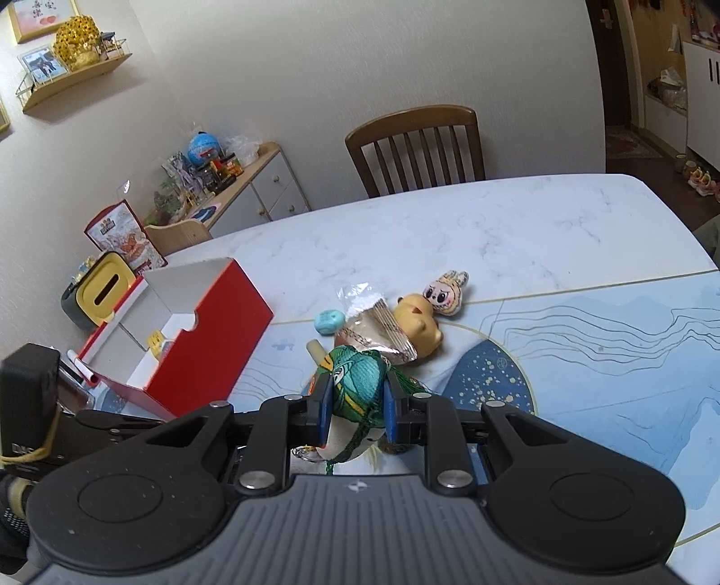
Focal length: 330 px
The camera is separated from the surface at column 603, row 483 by 4.5 cm.
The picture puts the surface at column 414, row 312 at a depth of 32.7 cm.
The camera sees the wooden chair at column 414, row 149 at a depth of 107.9 cm.
